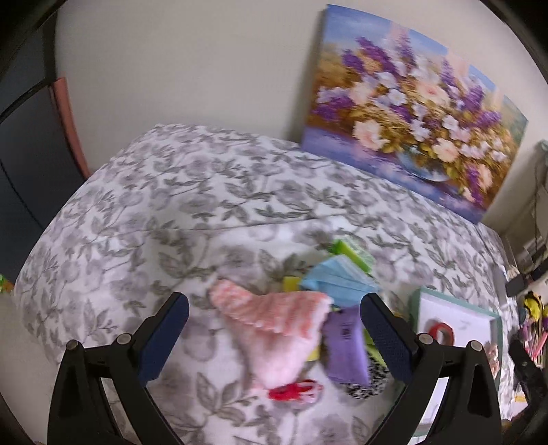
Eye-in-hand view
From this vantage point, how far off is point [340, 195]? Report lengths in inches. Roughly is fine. 16 inches
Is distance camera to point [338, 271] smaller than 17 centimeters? no
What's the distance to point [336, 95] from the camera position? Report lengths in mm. 380 millimeters
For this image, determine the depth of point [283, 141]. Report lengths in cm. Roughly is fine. 52 centimeters
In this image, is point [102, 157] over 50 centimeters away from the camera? yes
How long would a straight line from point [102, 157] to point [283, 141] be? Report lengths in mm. 1038 millimeters
